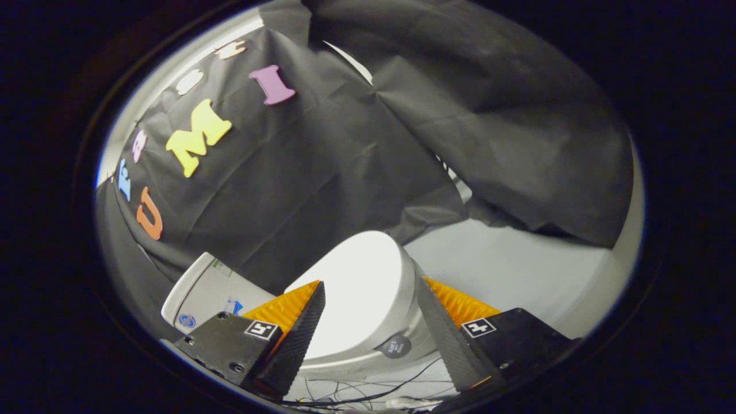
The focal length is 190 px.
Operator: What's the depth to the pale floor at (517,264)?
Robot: The depth is 494 mm.
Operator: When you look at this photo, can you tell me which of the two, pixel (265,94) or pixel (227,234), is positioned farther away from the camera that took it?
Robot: It's pixel (227,234).
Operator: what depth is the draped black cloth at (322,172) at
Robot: Close to 992 mm.
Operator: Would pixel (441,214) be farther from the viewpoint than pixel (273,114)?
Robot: Yep
